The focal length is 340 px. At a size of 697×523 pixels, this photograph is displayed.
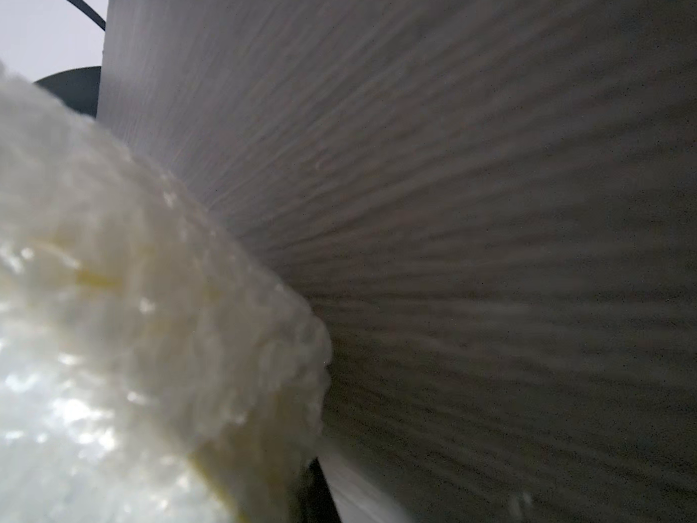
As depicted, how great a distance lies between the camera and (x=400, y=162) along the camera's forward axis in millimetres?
63

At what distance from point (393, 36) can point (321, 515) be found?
0.09 meters

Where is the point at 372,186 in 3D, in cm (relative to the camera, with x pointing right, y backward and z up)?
(0.4, -6.8, 1.3)

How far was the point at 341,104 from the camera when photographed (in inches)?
2.69

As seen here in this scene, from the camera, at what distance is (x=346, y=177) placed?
0.235ft

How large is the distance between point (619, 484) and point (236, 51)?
11.3cm

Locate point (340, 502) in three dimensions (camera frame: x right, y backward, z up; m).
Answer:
(-0.003, -0.113, -0.076)

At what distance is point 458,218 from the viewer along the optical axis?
5.9 centimetres

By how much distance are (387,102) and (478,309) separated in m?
0.04

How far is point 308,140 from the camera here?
3.03 inches

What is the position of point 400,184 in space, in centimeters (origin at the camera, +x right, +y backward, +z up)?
(0.9, -6.4, 1.3)

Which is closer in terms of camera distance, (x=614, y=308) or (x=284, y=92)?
(x=614, y=308)

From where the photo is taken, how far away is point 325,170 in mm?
75

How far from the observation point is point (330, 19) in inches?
2.60

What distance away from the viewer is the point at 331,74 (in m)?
0.07

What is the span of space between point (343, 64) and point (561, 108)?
37 mm

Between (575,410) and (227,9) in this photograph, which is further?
(227,9)

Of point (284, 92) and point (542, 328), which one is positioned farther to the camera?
point (284, 92)

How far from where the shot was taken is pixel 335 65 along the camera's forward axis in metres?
0.07

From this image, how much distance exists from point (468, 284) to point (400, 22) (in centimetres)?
4.1
